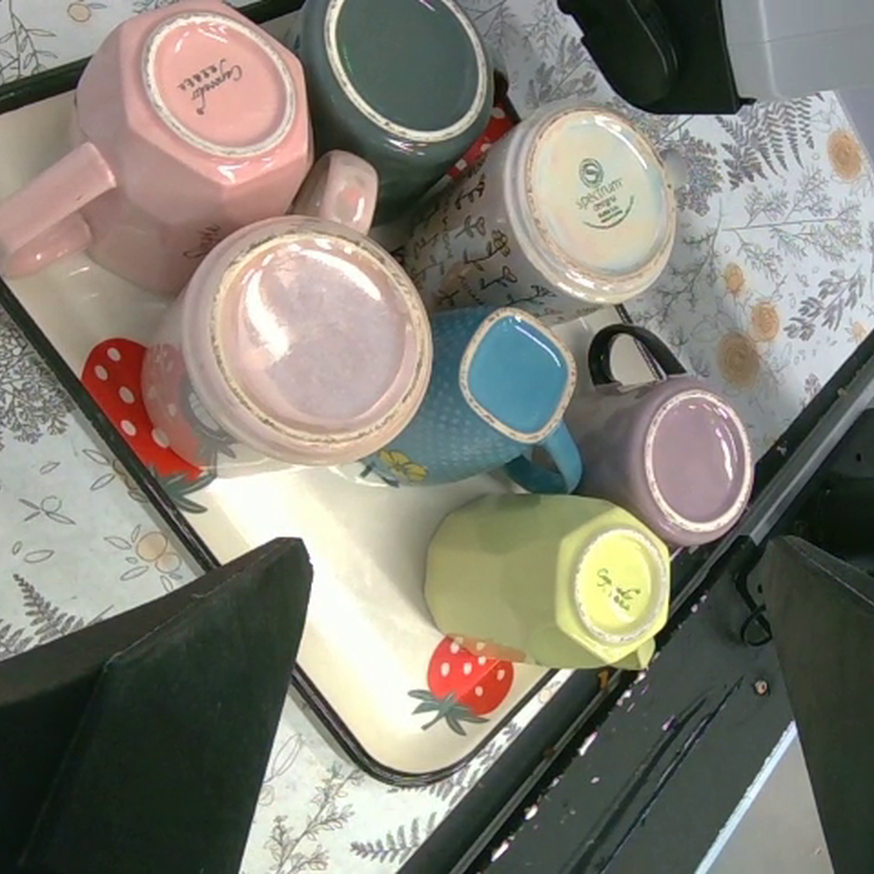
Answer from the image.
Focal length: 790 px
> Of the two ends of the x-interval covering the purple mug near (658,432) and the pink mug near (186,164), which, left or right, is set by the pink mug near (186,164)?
left
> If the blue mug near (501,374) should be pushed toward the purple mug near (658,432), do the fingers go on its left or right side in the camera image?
left
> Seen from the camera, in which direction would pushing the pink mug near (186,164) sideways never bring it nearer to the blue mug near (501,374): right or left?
left
